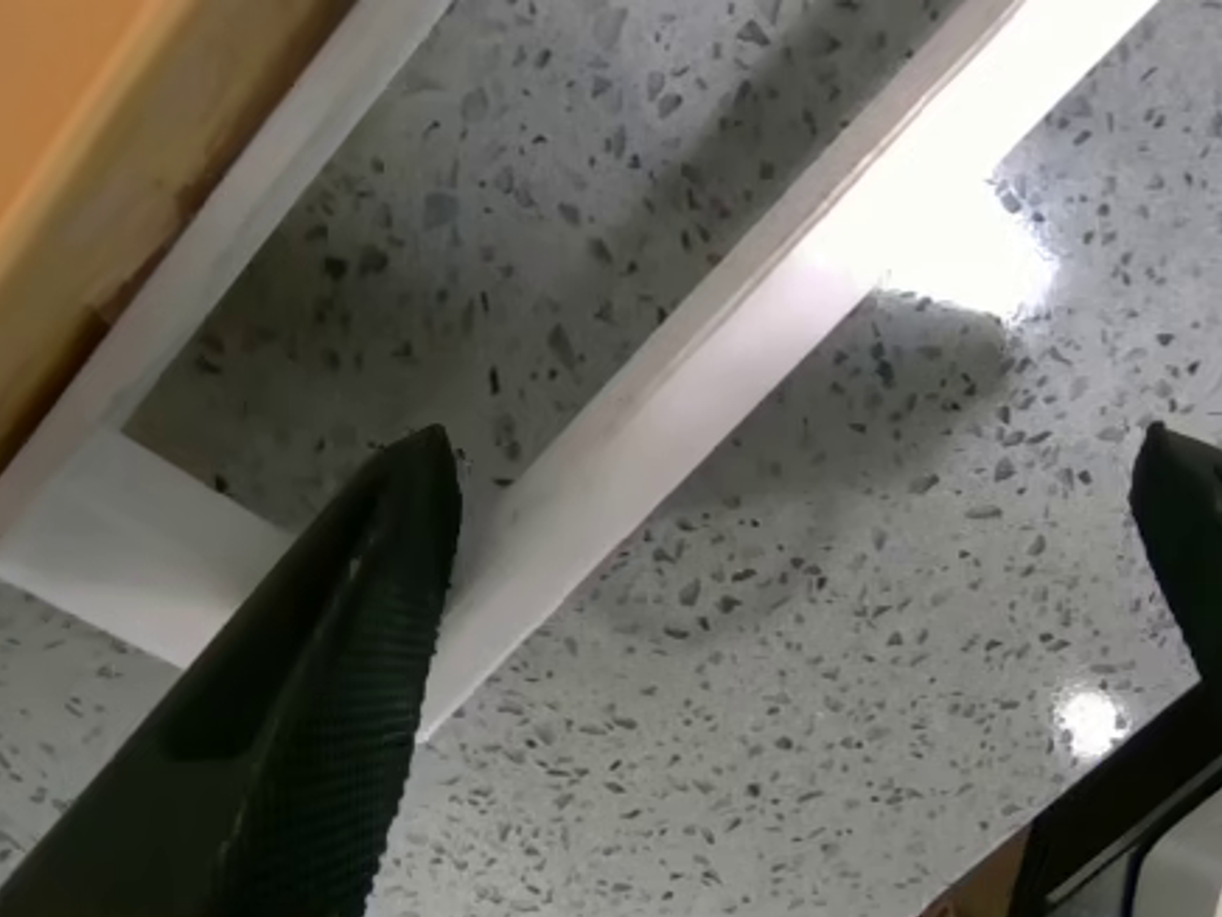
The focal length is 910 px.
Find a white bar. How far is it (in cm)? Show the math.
Position in the image: (135, 548)
Edges: (98, 625), (185, 475)
Span in the image = sqrt((185 - 98)**2 + (625 - 475)**2) = 173 px
True span ~ 2.0 cm
Depth = focal length * true span / span in the image = 910 * 2.0 / 173 = 10.5 cm
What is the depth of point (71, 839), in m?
0.066
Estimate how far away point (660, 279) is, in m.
0.132
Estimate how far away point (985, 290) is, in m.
0.139
